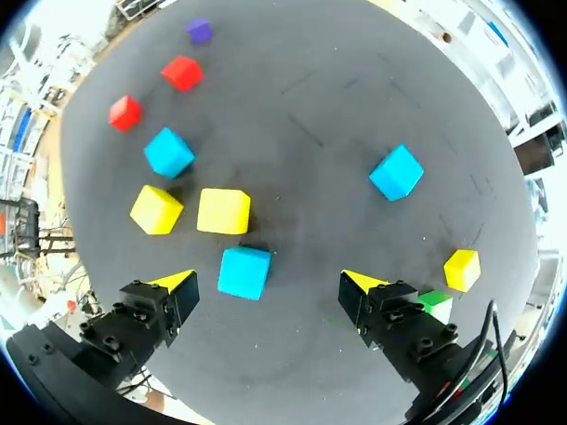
(1) I'd like the distance from the camera to the surface at x=274, y=237. Answer in m. Leave out the unit.
Solution: 0.155
(2) Is the gap between the camera and the surface at x=156, y=267 smaller than 0.21 m? True or false?
Solution: true
(3) Find the depth of the surface at x=362, y=219. Answer in m. Leave out the unit.
Solution: 0.154
(4) What's the camera's distance to the surface at x=185, y=164, in m? Leave out the unit.
Solution: 0.158
(5) Tell me how far into the scene the surface at x=226, y=294 sits, measured from the camera. Answer in m. Leave out the unit.
Solution: 0.153
